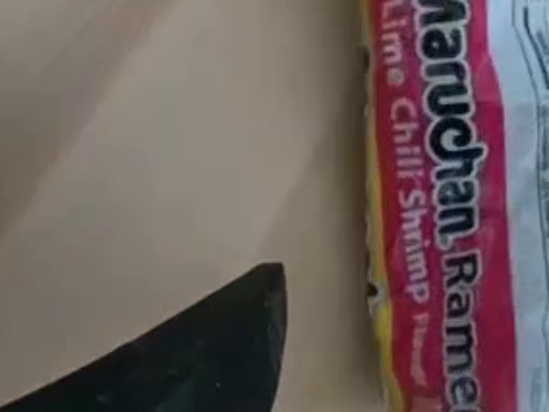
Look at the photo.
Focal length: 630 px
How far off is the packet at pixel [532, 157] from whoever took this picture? The camera is 4.6 in from the packet at pixel [532, 157].
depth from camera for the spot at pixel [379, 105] 4.8 in, roughly.
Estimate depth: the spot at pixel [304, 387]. It's about 5.5 in away.
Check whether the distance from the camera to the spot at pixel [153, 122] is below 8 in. Yes
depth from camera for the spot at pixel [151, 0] Estimated at 4.8 in.
